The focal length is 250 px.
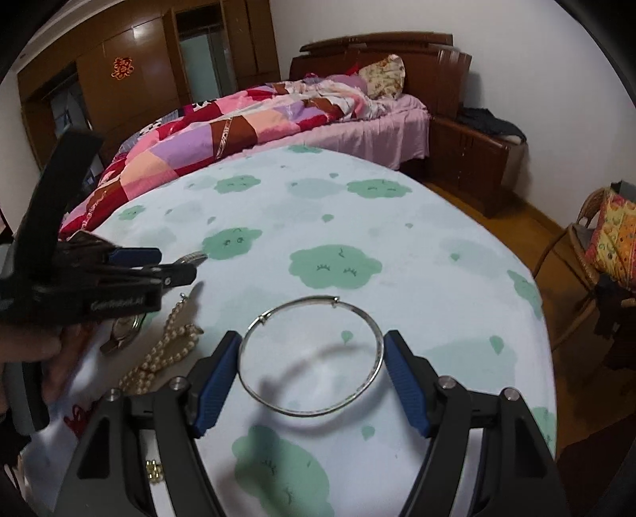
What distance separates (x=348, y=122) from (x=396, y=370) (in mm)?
1210

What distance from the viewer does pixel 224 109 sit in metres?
0.970

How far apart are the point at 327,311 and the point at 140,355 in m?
0.155

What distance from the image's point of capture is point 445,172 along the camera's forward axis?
123.4cm

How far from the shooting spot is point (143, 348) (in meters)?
0.157

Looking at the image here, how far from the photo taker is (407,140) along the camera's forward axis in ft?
3.738

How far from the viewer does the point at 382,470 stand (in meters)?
0.089

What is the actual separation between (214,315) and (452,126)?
4.877ft

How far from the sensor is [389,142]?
108.6cm

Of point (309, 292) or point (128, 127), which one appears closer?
point (309, 292)

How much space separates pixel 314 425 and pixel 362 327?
0.068 m

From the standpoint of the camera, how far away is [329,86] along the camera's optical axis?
1114 millimetres

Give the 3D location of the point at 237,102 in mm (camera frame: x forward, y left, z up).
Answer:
(1007, 383, 886)

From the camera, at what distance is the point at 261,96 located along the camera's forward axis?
3.524 ft

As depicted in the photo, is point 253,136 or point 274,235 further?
point 253,136

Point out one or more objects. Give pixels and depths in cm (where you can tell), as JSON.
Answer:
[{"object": "bed", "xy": [247, 127], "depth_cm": 84.4}, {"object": "pearl necklace", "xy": [167, 350]}, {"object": "wicker chair", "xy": [581, 259]}, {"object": "thin silver bangle", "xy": [274, 406]}, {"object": "watch", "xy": [123, 330], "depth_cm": 16.6}]

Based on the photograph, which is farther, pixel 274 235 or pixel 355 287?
pixel 274 235

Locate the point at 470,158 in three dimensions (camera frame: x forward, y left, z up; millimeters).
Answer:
(1035, -888, 630)
